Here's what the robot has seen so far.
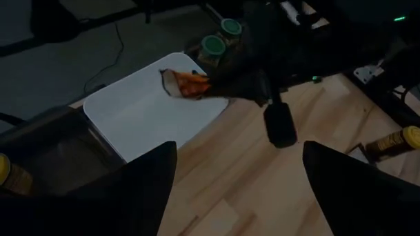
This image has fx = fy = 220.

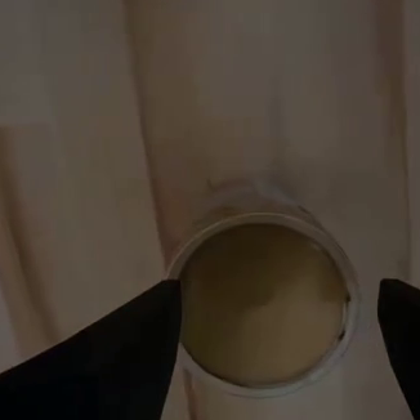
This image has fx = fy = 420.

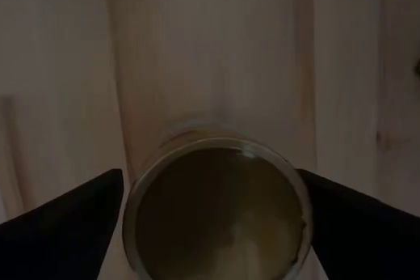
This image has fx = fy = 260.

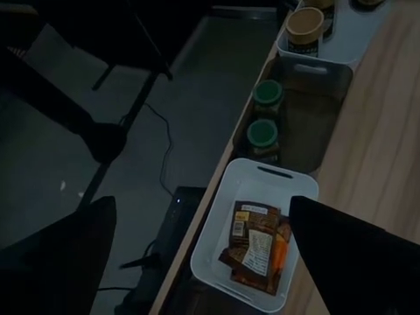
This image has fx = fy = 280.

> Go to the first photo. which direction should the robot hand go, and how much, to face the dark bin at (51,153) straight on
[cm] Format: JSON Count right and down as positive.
{"right_cm": -26.8, "down_cm": 11.4}
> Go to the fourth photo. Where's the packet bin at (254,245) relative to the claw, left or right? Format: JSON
{"value": "right"}
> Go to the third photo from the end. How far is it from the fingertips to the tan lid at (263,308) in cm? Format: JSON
{"value_cm": 1.7}
